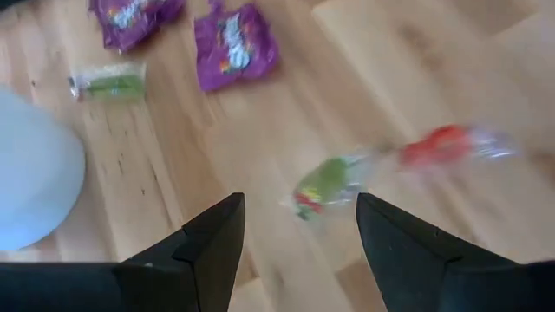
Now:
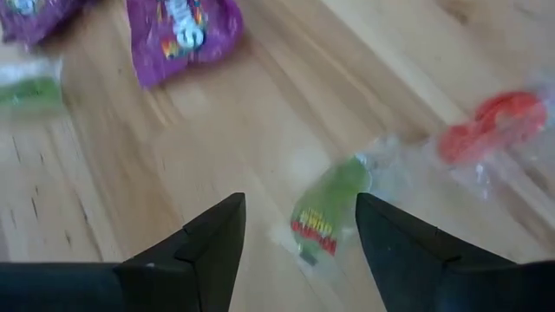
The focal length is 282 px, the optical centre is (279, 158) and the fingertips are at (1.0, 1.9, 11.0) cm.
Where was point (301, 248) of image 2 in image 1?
[299, 209]
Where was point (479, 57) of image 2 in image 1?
[435, 96]
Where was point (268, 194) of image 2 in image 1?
[281, 174]
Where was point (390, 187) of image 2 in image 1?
[363, 178]
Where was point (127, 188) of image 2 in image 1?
[185, 161]
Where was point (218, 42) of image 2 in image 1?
[259, 66]
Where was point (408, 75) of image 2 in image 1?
[386, 102]
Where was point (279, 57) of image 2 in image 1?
[300, 79]
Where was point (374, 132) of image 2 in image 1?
[358, 139]
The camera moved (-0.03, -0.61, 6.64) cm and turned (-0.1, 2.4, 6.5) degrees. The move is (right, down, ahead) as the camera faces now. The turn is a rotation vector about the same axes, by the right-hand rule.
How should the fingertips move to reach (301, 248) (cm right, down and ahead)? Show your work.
Same point in image 1: (299, 209)
Lens distortion: small
Without the rotation = (299, 209) rotated by (0.1, -2.4, -6.5) degrees = (293, 206)
Parallax in y = 206 - 248 = -42 px
Pixels from centre = 206 - 158 = 48 px
Depth = (focal length * move down - pixels from centre * move ahead) / parallax = (282 * (-0.61) - 48 * 6.64) / (-42) = (-172.02 - 318.72) / (-42) = -490.74 / (-42) = 11.7 cm
Right of the camera = (x - centre x) * depth / focal length = (301 - 279) * 11.7 / 282 = 0.9 cm
Down from the camera = (y - centre y) * depth / focal length = (248 - 158) * 11.7 / 282 = 3.7 cm
From the fingertips = (right, down, depth) - fingertips = (0.9, 3.7, 11.7) - (1.0, 1.9, 11.0) = (-0.1, 1.8, 0.7) cm
Would the fingertips close on that exact spot? no
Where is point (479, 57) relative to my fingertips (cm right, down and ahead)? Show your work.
Same point in image 1: (435, 96)
Lens distortion: small
Without the rotation = (435, 96) rotated by (0.1, -2.4, -6.5) degrees = (412, 81)
Parallax in x = 412 - 479 = -67 px
Pixels from centre = 412 - 279 = 133 px
Depth = (focal length * move right - pixels from centre * move ahead) / parallax = (282 * (-0.03) - 133 * 6.64) / (-67) = (-8.46 - 883.12) / (-67) = -891.58 / (-67) = 13.3 cm
Right of the camera: about 9.6 cm
Down from the camera: about -4.8 cm
From the fingertips = (right, down, depth) - fingertips = (9.6, -4.8, 13.3) - (1.0, 1.9, 11.0) = (8.6, -6.7, 2.3) cm
Would the fingertips close on that exact spot? no
